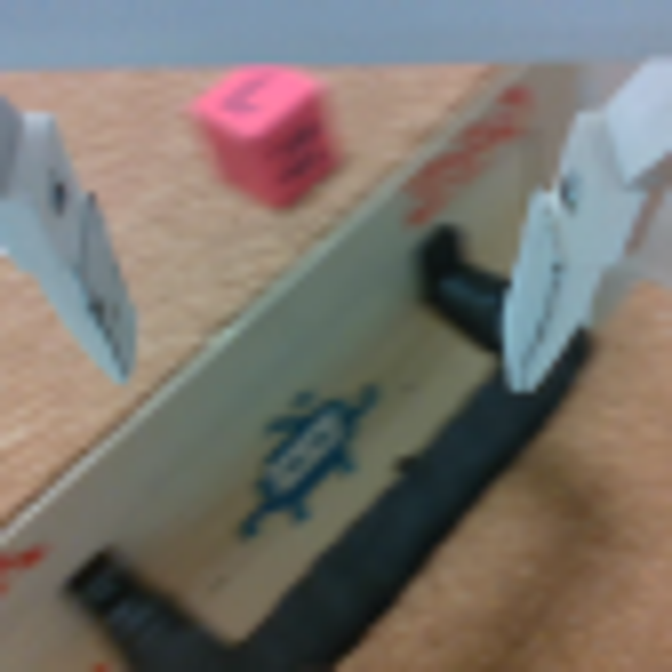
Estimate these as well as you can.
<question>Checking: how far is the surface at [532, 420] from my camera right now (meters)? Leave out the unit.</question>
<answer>0.332</answer>
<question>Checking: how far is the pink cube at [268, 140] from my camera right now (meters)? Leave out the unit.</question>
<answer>0.279</answer>
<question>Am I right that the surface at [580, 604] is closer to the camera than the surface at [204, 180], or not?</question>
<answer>No.</answer>
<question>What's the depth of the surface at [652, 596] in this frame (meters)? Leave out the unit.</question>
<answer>0.455</answer>
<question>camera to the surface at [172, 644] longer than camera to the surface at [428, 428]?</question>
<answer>No.</answer>
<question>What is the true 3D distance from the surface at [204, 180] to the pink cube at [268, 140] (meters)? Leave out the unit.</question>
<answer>0.058</answer>
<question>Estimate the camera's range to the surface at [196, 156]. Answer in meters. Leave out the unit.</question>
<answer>0.339</answer>
